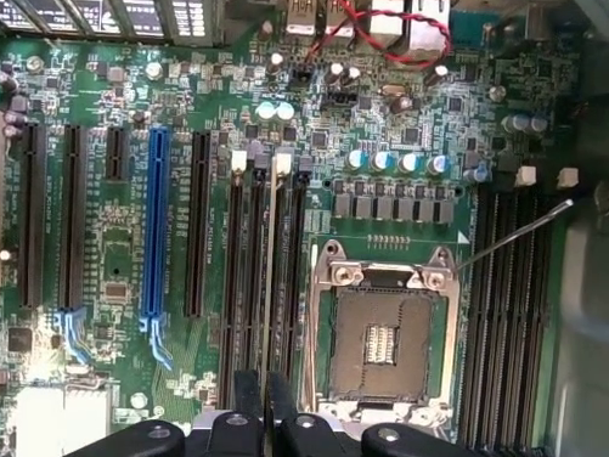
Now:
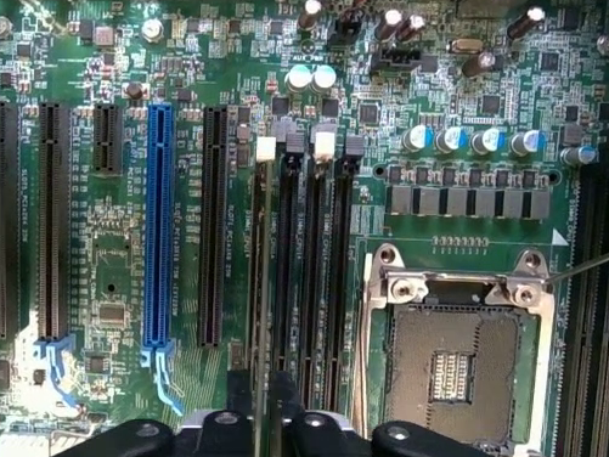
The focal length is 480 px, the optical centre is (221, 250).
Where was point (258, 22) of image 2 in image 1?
[235, 67]
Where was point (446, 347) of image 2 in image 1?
[377, 321]
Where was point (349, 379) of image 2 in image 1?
[302, 346]
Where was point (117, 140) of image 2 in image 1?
[124, 155]
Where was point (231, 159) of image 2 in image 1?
[213, 172]
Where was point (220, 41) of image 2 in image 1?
[206, 81]
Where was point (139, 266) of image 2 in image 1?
[139, 254]
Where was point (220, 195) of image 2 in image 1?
[204, 199]
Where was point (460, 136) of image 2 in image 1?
[386, 159]
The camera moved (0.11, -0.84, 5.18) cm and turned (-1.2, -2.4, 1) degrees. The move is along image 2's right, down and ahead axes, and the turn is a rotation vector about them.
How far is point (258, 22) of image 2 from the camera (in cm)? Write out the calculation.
Match in image 1: (235, 67)
Lens distortion: small
With the camera's turn undone = (235, 67) rotated by (1.2, 2.4, -1) degrees = (252, 55)
Parallax in y = 55 − 22 = 33 px
Pixels from centre = 55 − 250 = -195 px
Depth = (focal length × move down − pixels from centre × move ahead) / parallax = (480 × (-0.84) − (-195) × 5.18) / 33 = (-403.2 − (-1010.1)) / 33 = 606.9 / 33 = 18.4 cm
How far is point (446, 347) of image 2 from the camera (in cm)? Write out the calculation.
Match in image 1: (377, 321)
Lens distortion: small
With the camera's turn undone = (377, 321) rotated by (1.2, 2.4, -1) degrees = (400, 309)
Parallax in x = 400 − 446 = -46 px
Pixels from centre = 400 − 221 = 179 px
Depth = (focal length × move right − pixels from centre × move ahead) / parallax = (480 × 0.11 − 179 × 5.18) / (-46) = (52.8 − 927.22) / (-46) = -874.42 / (-46) = 19.0 cm
